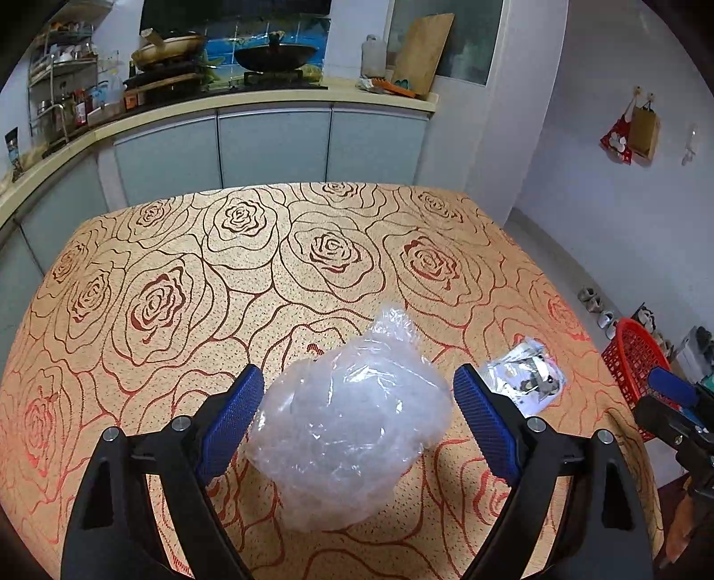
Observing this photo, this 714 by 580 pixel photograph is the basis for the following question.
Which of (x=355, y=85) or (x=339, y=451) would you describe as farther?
(x=355, y=85)

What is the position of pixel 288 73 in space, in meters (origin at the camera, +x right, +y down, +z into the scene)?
(-0.264, -0.871, 0.787)

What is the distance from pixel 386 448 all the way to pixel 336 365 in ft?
0.124

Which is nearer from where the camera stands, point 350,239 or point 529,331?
point 529,331

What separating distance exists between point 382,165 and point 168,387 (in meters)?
1.000

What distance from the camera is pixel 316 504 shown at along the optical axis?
0.288 ft

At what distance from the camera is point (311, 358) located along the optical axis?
178 millimetres

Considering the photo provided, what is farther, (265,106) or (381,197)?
(265,106)

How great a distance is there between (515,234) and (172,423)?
223.0cm

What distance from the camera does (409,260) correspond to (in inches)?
10.44

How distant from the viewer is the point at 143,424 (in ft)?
0.396

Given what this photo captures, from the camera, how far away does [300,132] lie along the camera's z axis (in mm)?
753

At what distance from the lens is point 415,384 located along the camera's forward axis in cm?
10.4

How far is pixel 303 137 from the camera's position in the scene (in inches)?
30.29

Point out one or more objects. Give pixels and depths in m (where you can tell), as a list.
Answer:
- rose-patterned table (267, 268): 0.232 m
- small printed snack wrapper (522, 379): 0.146 m
- crumpled clear plastic bag (348, 428)

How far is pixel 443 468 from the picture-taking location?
13.4 centimetres

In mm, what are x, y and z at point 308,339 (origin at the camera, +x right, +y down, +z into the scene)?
(-34, 30, 188)

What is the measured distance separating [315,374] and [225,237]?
0.714 feet
